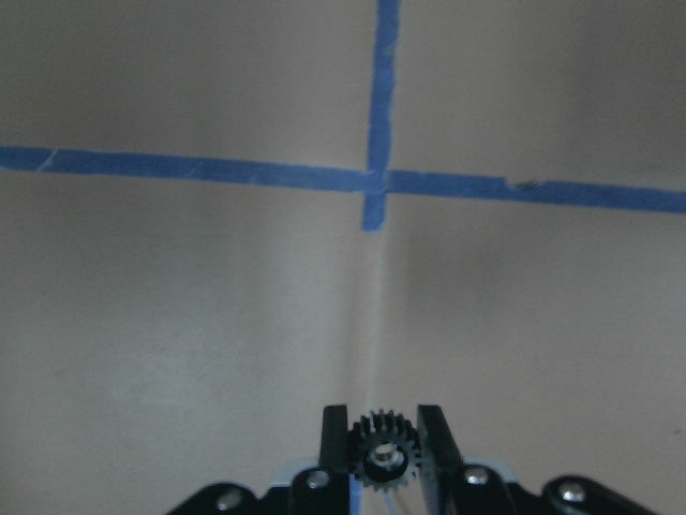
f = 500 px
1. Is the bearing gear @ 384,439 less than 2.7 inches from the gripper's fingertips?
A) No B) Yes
B)
